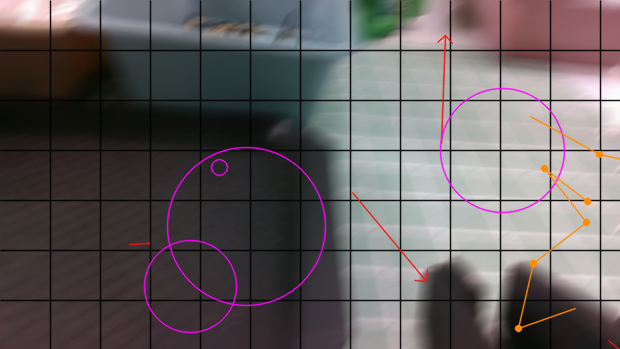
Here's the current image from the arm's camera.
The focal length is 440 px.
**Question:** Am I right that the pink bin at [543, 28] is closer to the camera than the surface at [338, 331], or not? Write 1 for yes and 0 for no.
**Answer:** 0

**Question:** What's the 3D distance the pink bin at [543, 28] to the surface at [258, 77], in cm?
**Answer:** ~43.1 centimetres.

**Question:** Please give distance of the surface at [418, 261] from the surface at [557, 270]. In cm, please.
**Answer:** ~9.9 centimetres.

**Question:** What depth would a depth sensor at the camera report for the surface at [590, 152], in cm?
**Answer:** ~44.3 centimetres.

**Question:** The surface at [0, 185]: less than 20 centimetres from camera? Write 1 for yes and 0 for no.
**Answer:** 0

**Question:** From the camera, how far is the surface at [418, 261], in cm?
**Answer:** ~30.6 centimetres.

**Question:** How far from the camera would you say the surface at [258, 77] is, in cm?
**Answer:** ~37.3 centimetres.

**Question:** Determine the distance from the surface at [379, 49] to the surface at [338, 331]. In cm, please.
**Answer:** ~47.9 centimetres.

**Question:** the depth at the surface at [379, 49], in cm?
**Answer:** ~61.7 centimetres.

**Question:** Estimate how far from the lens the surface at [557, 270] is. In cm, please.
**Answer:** ~31.1 centimetres.

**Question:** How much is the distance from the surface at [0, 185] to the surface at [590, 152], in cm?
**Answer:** ~52.2 centimetres.

